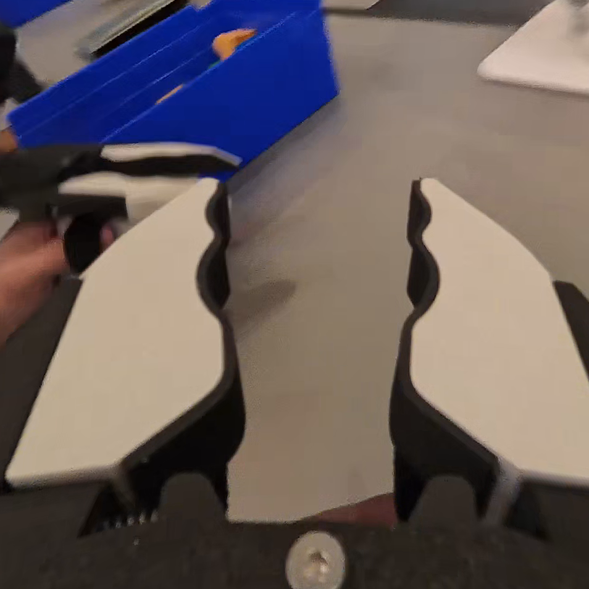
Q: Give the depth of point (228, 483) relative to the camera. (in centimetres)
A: 27.6
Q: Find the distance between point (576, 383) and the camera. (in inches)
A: 2.9
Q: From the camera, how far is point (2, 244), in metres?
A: 0.316
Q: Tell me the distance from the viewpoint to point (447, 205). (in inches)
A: 4.3
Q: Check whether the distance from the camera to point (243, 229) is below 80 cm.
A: yes
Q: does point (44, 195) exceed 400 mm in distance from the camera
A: no
